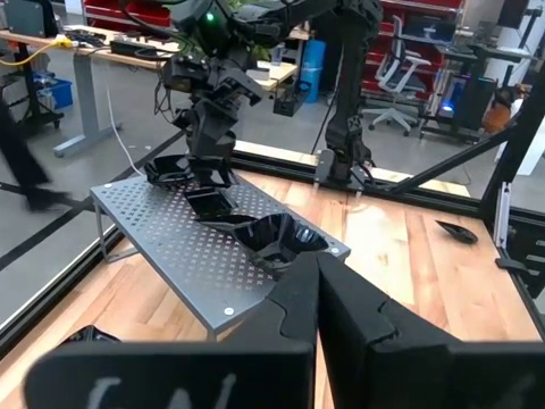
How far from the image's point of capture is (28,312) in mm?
490

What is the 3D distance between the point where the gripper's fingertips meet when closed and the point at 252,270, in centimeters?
32.6

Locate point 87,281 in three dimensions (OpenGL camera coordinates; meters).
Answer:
(-0.281, -0.117, -0.566)

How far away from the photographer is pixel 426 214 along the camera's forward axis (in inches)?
33.93

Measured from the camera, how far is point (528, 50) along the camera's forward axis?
11.309ft

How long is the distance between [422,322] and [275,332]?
27 millimetres

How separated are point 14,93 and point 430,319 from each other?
3073 millimetres

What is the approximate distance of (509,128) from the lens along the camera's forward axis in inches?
30.11

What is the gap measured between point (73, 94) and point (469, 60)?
3690 mm

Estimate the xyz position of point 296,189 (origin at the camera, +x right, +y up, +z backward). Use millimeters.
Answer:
(60, 37, -895)

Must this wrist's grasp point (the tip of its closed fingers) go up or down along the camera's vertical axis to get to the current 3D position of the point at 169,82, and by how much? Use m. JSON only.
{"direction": "up", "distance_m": 0.191}

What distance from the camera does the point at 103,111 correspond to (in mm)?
3410

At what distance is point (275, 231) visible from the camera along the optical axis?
18.39 inches

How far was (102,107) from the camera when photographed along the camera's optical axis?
137.66 inches

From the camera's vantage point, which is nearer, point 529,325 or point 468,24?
point 529,325

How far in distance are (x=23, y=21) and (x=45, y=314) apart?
99.63 inches

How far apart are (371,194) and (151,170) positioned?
0.555 metres

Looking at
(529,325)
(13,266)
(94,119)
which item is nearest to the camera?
(529,325)

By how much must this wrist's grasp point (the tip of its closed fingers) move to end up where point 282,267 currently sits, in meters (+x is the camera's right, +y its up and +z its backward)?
(-0.002, -0.052, -0.314)

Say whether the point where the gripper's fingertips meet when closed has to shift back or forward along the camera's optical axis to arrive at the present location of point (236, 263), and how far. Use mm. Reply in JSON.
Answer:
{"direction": "forward", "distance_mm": 327}

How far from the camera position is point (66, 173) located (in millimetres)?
2514

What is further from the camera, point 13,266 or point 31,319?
point 13,266

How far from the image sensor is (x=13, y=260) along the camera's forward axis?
1778 mm

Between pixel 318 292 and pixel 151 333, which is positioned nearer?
pixel 318 292

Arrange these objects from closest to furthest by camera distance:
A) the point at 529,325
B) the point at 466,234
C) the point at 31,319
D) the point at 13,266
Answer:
the point at 31,319
the point at 529,325
the point at 466,234
the point at 13,266

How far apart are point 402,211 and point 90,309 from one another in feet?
2.188

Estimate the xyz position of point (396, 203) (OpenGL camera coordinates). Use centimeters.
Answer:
(30.4, 0.1, -88.9)
